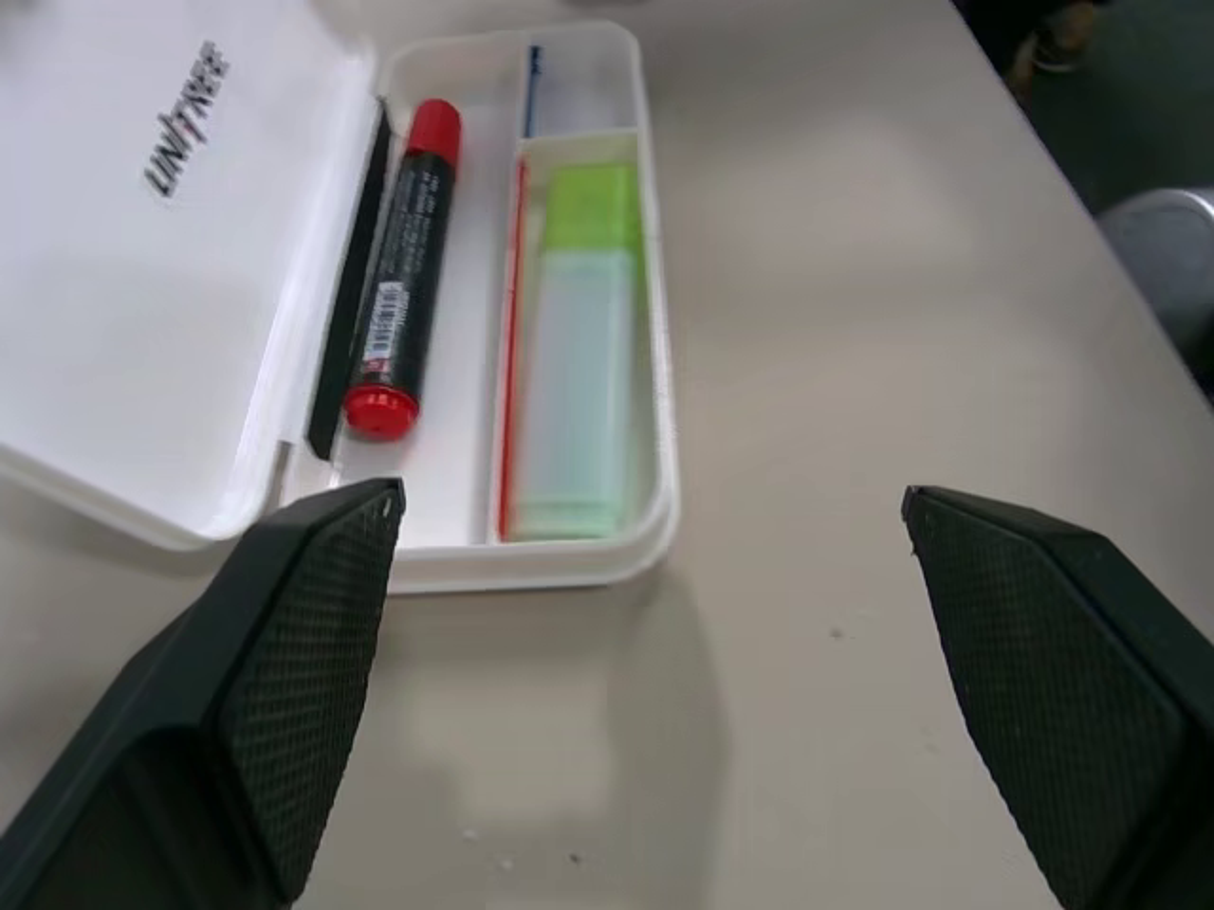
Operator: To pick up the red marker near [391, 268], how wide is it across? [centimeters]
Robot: 1.6 cm
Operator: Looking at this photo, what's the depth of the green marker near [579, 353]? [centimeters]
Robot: 18.7 cm
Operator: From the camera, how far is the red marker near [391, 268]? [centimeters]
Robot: 20.1 cm
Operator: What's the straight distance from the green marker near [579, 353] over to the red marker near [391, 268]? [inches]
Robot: 2.3 in
